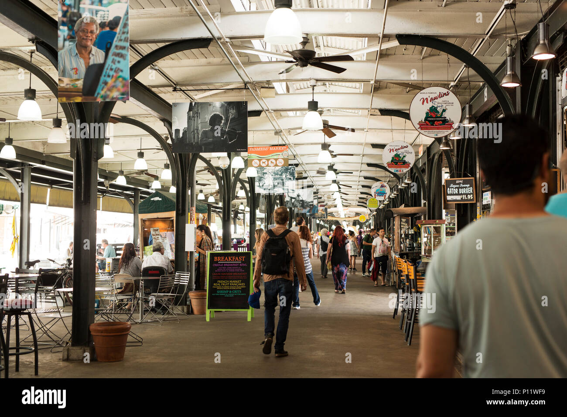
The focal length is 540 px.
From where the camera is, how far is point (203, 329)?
9.12 m

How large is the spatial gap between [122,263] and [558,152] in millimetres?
8064

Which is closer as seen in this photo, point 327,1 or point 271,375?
point 271,375

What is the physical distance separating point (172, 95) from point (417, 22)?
615 cm

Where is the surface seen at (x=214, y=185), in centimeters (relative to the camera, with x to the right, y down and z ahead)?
(-357, -121, 2797)

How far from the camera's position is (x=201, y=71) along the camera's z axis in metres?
10.3

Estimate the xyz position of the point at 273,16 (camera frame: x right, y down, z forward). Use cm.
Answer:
(-10, -202, 569)

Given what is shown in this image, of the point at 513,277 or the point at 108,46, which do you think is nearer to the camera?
the point at 513,277

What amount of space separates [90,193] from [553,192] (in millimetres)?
6058

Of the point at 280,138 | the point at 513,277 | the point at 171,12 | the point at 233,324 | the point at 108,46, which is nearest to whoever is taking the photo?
the point at 513,277

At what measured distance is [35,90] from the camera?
7910 millimetres

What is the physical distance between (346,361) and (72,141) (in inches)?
184

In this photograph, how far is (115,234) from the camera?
1152 inches

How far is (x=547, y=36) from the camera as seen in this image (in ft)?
19.2

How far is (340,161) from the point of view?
21.3 m

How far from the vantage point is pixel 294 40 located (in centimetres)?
575

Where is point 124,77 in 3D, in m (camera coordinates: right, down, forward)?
(-1.61, -1.32, 5.45)

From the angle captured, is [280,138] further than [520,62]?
Yes

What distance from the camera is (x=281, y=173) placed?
15359mm

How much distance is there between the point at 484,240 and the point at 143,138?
15.9 m

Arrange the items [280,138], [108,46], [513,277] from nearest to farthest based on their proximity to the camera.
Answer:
[513,277]
[108,46]
[280,138]

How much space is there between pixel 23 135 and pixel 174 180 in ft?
14.5

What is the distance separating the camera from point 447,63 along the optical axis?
10180mm
